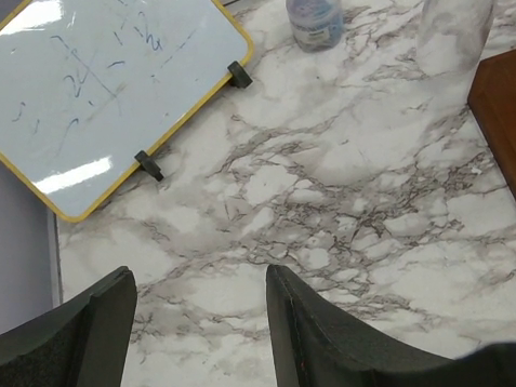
end effector tip to the small cup distance: 41.4 centimeters
fingertips to the whiteboard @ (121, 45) along approach axis: 37.1 centimeters
the whiteboard lateral offset from the gripper axis: left: 9.9 centimeters
